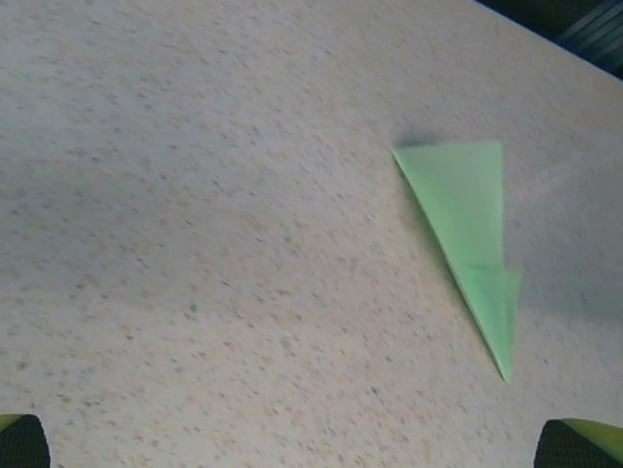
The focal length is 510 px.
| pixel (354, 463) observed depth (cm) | 32 |
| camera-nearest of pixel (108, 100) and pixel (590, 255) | pixel (108, 100) |
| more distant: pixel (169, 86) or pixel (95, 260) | pixel (169, 86) |
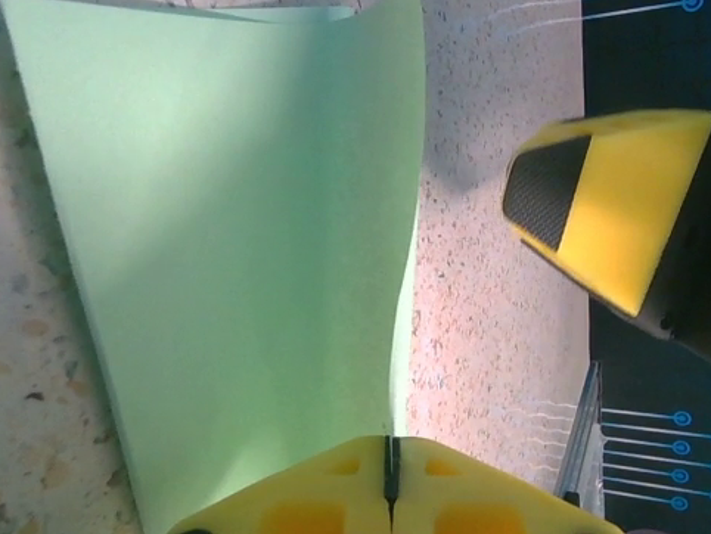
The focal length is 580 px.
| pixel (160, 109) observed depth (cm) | 9 |
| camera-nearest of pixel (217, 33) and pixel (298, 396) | pixel (217, 33) |
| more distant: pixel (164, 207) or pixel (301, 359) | pixel (301, 359) |
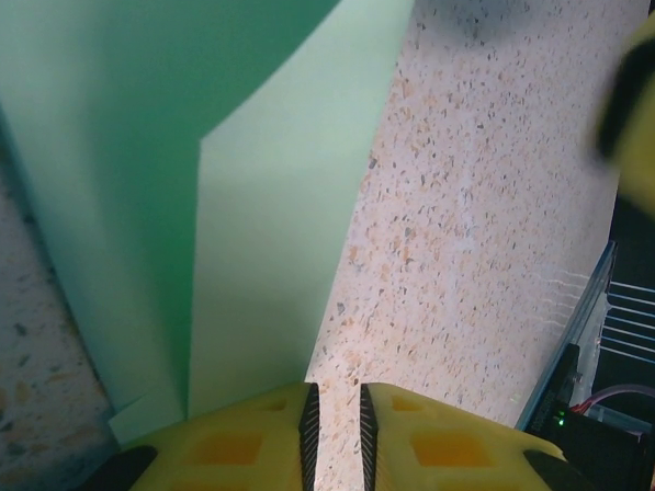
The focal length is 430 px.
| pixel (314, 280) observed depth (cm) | 9 |
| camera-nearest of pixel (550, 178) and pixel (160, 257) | pixel (160, 257) |
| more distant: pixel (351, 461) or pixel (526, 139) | pixel (526, 139) |
